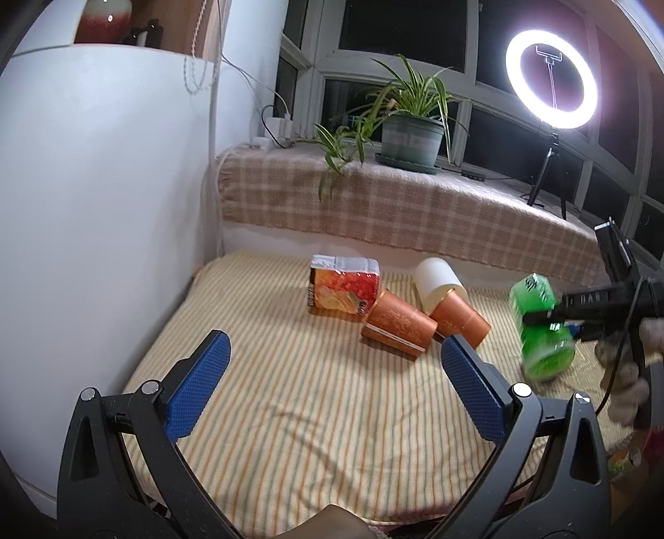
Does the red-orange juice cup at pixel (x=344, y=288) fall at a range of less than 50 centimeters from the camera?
yep
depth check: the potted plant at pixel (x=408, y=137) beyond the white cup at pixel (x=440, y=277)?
yep
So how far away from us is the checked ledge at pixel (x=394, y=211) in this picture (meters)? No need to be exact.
0.43 meters
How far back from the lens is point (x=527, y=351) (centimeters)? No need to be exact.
20 centimeters
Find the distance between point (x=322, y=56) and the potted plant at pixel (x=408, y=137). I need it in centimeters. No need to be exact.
81 centimeters
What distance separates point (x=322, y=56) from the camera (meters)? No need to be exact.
0.86 meters
